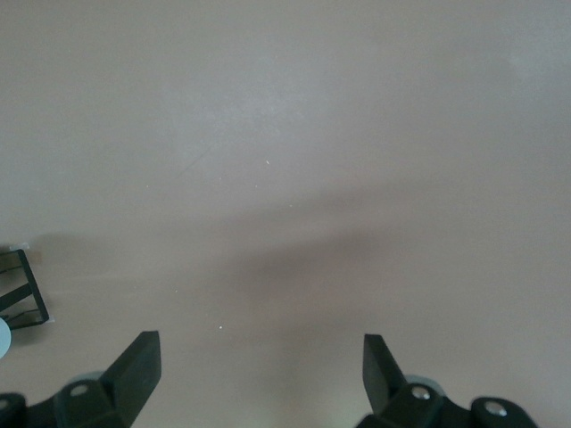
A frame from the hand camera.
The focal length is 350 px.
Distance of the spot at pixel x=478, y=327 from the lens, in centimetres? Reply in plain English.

The range from the camera to the spot at pixel x=478, y=327 is 62.6 centimetres.

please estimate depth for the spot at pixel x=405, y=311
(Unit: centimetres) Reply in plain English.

Measured from the camera, the spot at pixel x=405, y=311 is 61.4 centimetres away.

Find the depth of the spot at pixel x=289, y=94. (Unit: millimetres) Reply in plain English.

From where the picture was taken, the spot at pixel x=289, y=94 is about 538 millimetres away.

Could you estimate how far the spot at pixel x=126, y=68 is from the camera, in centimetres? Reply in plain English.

The distance between the lens and the spot at pixel x=126, y=68 is 52.1 centimetres.

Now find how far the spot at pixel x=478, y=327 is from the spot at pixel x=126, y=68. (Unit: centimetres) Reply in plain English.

A string stretched from the spot at pixel x=126, y=68 to the spot at pixel x=478, y=327 would measure 74.1 centimetres.

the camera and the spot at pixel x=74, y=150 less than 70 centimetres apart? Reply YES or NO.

YES.

